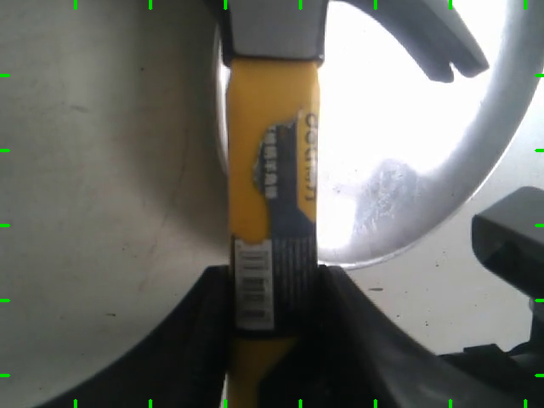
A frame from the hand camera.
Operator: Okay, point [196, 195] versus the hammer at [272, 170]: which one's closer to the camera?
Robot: hammer at [272, 170]
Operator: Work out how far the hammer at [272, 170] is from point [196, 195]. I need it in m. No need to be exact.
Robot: 0.08
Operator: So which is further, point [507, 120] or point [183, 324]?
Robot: point [507, 120]
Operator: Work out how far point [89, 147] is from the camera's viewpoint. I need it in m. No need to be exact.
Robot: 0.14
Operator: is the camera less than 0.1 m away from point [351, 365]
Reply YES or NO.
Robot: YES
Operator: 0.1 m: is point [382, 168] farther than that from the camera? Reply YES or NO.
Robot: YES
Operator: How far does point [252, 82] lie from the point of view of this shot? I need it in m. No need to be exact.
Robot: 0.09
